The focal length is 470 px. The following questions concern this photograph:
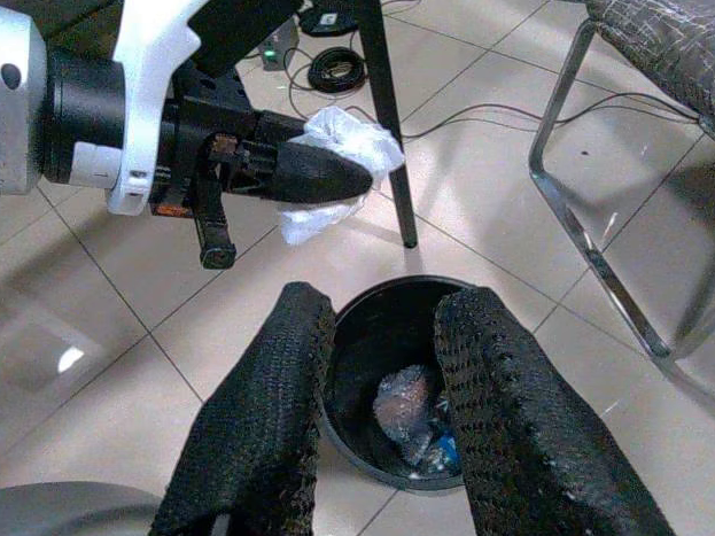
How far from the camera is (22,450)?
820 millimetres

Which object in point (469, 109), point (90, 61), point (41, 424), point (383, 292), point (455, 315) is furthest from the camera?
point (469, 109)

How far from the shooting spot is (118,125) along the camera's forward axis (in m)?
0.16

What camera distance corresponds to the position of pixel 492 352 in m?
0.07

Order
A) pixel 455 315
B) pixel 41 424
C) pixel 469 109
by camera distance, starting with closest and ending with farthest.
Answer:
pixel 455 315
pixel 41 424
pixel 469 109

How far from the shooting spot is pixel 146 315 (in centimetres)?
91.6

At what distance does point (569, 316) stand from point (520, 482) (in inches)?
30.79

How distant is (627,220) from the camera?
84.7 centimetres

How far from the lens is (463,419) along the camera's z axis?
8.8 cm

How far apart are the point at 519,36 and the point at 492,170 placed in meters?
0.46

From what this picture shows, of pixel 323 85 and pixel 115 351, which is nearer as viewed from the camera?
pixel 115 351

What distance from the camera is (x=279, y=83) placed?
1.27 meters

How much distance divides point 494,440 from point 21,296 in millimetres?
1208

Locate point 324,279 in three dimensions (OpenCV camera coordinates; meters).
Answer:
(-0.063, 0.022, 0.884)

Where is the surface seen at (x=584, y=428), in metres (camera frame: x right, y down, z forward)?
(0.030, 0.021, 0.062)

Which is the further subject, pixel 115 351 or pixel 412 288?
pixel 115 351

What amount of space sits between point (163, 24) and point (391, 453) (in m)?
0.64

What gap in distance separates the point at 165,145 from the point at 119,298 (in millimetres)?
889

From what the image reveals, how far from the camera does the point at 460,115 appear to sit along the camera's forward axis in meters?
1.06

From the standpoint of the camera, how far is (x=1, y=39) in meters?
0.14

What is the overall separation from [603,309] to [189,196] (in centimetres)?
74.9

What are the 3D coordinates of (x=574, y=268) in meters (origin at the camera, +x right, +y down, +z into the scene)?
(0.381, 0.000, 0.815)

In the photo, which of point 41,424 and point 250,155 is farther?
point 41,424
